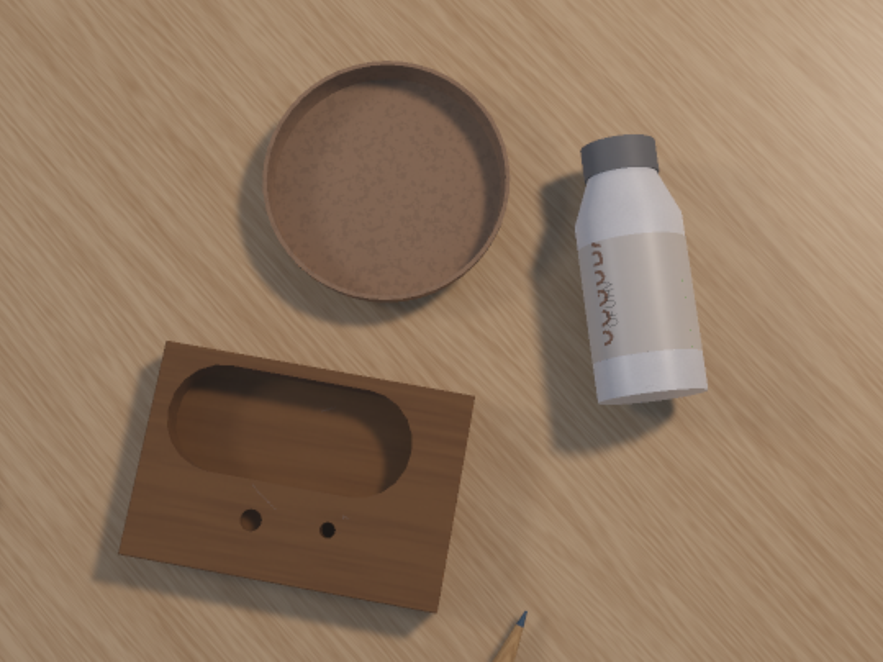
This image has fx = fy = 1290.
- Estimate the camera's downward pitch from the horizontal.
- 81 degrees
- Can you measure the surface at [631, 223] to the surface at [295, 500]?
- 7 in
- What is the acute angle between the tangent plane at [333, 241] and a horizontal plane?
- 0 degrees
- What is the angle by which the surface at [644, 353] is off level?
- 12 degrees
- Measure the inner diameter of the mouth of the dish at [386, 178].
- 4 in
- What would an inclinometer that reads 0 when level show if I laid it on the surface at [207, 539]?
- 0 degrees
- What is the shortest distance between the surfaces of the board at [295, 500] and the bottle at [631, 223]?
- 2 in
